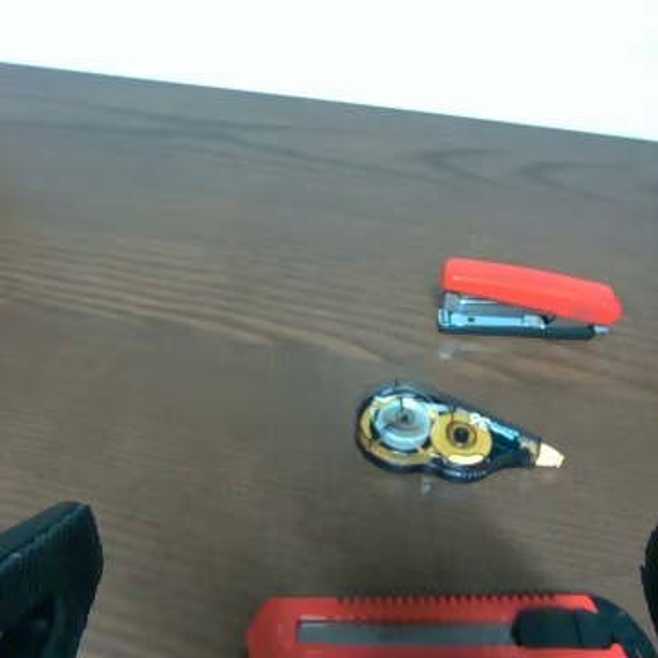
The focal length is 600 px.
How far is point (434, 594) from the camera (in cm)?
23.4
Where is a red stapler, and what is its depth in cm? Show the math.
Location: (505, 300)
Edge pixels: (443, 295), (619, 304)
Apparent size = sqrt((619 - 443)^2 + (304 - 295)^2) = 176 px
Actual size: about 9.8 cm
Depth = focal length * actual size / apparent size = 600 * 9.8 / 176 = 33.4 cm
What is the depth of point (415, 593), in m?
0.23
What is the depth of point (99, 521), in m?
0.25
